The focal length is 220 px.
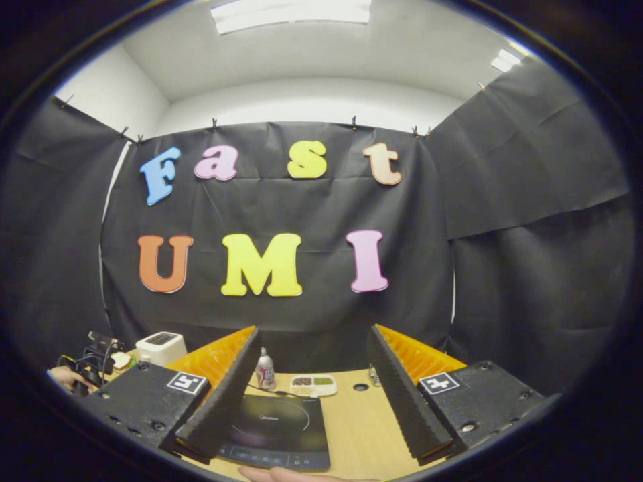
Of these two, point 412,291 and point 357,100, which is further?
point 357,100

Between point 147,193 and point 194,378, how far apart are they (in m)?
1.301

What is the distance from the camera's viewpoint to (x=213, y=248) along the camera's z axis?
87.9 centimetres

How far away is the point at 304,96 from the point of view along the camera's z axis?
1.450 metres

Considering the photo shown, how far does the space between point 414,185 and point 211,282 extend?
3.623 feet

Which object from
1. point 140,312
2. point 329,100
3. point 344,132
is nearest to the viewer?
point 140,312

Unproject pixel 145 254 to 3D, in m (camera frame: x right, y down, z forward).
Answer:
(-0.895, 0.070, 0.817)

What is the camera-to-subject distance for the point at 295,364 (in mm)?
816

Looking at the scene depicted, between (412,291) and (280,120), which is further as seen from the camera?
(280,120)

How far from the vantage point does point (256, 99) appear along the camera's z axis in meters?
1.421

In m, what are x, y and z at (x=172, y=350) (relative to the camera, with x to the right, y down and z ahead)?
(-0.543, 0.455, 0.540)

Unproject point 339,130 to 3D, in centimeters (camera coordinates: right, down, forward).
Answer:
(10.8, -72.1, 107.6)

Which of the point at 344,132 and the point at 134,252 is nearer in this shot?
the point at 134,252

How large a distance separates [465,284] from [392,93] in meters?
2.047

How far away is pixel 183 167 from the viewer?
0.946m

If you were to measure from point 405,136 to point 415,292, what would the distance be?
3.304 ft

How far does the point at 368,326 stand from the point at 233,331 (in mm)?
604

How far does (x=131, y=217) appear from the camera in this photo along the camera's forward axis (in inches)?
33.36

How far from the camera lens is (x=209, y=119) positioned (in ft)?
4.443

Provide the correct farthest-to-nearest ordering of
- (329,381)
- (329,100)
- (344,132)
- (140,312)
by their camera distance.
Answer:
(329,100) > (344,132) > (140,312) > (329,381)

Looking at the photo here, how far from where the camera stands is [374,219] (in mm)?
955

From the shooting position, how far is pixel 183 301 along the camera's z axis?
2.658 feet

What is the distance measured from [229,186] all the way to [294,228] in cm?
40.7
